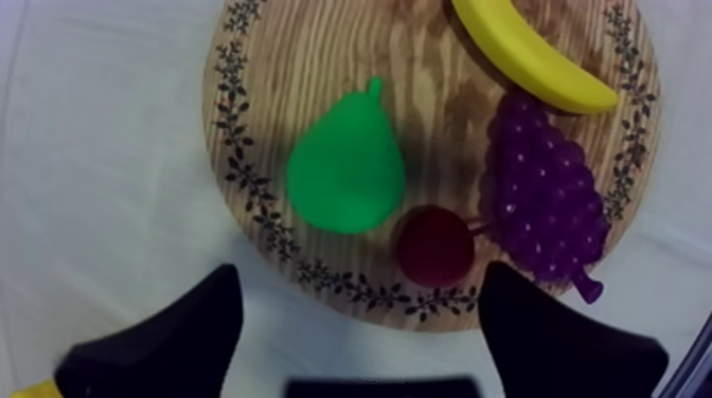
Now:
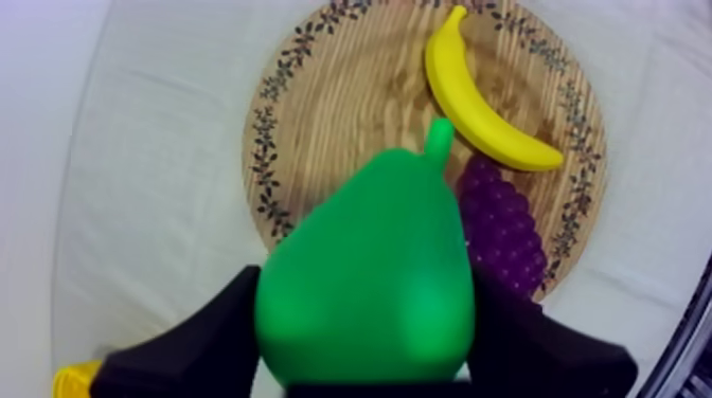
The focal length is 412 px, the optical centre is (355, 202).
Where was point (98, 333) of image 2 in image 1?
[58, 339]
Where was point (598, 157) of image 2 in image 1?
[652, 98]
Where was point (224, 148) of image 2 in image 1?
[180, 101]
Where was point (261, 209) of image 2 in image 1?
[230, 176]
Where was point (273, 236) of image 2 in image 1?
[248, 211]
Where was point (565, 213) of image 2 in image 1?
[617, 166]
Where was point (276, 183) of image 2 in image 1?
[248, 141]
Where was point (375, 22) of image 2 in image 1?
out of view
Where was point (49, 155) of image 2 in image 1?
out of view
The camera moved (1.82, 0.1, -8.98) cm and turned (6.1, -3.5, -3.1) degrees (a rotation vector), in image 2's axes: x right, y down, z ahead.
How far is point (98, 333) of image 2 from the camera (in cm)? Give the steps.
In image 1: (58, 339)
Lens distortion: too large to triangulate
Depth by eye ≈ 45.6 cm
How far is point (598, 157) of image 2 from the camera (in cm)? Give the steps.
In image 1: (652, 98)
Lens distortion: too large to triangulate
Depth by eye ≈ 31.6 cm
